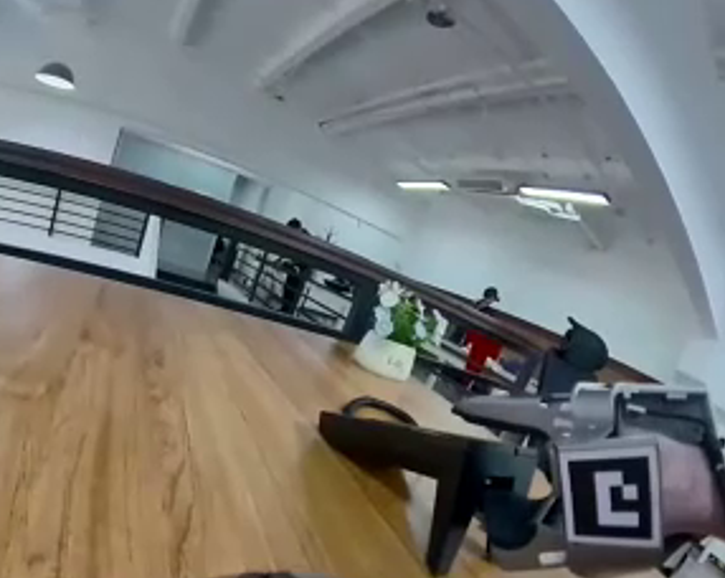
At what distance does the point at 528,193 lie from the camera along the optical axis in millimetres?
5090

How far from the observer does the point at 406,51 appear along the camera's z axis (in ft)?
12.90

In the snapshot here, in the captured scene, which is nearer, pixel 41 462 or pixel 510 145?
pixel 41 462

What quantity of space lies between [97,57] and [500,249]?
5979 millimetres

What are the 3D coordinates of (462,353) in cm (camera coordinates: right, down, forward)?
(65.5, 40.1, 252.8)

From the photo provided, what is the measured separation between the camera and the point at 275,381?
0.52 m

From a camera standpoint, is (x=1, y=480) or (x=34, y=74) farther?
(x=34, y=74)

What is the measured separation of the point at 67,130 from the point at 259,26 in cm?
280.4

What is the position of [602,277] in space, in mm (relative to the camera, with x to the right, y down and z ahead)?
(3034, -237, 4851)

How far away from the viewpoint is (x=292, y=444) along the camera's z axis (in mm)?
361

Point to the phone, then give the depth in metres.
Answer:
(409, 444), 0.330 metres

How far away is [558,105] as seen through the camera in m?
3.77

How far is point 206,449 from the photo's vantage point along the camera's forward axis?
0.28 meters

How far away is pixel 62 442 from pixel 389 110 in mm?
5271

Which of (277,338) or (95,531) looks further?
(277,338)

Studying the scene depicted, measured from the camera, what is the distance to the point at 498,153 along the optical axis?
5061 millimetres

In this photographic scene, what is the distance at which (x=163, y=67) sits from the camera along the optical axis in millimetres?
4481

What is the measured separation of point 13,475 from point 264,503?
179mm
